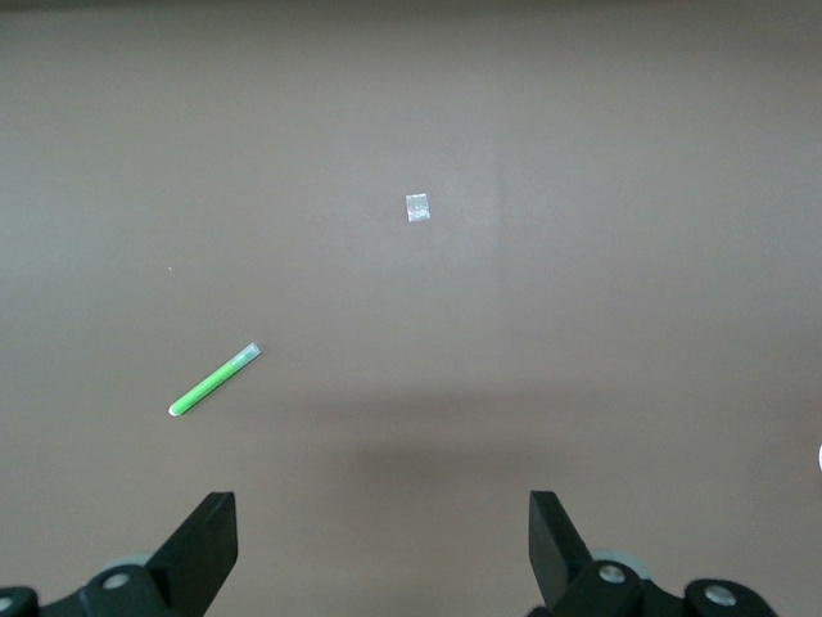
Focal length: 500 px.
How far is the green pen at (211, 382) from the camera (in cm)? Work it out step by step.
True size ≈ 13.3 cm
Endpoints: (170, 415), (256, 347)
Size in the image = √((256 − 170)² + (415 − 347)²) = 110 px
Depth = focal length × true size ÷ size in the image = 500 × 13.3 ÷ 110 = 60.5 cm
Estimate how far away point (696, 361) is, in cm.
55.0
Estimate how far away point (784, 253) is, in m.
0.535
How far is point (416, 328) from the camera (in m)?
0.563
